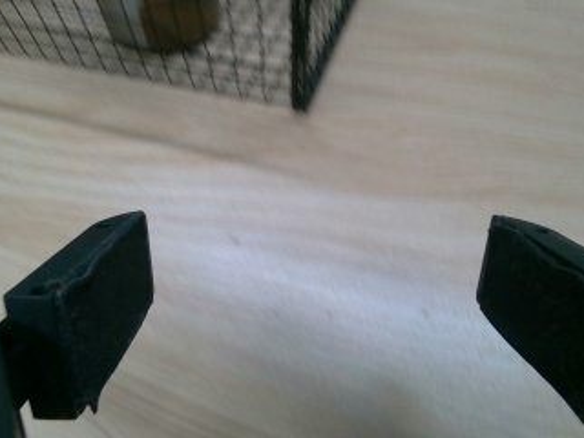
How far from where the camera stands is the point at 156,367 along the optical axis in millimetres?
130

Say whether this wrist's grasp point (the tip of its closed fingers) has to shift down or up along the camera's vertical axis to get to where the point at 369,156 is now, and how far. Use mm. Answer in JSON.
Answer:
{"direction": "up", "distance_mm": 35}

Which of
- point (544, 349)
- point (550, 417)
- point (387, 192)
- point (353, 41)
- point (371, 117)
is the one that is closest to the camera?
point (544, 349)

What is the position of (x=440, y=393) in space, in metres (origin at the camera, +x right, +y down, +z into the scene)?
(0.046, 0.054, 0.124)

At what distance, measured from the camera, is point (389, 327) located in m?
0.136

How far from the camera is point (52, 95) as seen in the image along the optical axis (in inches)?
8.13

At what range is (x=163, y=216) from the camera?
16.2cm

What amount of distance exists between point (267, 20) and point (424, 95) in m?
0.108

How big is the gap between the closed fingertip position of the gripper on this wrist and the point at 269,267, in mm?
41

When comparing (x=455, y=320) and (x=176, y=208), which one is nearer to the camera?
(x=455, y=320)

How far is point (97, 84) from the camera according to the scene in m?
0.210

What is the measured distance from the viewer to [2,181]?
0.174 meters

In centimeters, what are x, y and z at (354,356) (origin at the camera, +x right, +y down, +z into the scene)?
(2.1, 4.5, 13.1)

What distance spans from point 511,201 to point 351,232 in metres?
0.069

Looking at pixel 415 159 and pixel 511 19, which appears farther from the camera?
pixel 511 19

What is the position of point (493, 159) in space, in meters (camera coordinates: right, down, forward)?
(0.089, -0.026, 0.177)

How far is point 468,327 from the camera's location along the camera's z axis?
0.136m

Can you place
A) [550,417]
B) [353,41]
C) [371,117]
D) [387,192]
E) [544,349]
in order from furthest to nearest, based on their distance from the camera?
[353,41], [371,117], [387,192], [550,417], [544,349]

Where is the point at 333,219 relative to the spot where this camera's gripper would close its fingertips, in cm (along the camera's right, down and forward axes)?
(1.0, -0.6, 4.8)

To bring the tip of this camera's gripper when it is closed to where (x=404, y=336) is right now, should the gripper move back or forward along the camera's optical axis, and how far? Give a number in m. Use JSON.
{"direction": "forward", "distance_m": 0.022}

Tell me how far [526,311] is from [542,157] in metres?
0.124

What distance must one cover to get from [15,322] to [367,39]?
0.224 m

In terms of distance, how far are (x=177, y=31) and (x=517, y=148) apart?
6.94 inches

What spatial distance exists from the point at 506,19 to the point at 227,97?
0.174 meters

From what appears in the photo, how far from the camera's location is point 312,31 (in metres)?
0.232

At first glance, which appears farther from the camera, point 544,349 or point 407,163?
point 407,163

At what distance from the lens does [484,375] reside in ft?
0.418
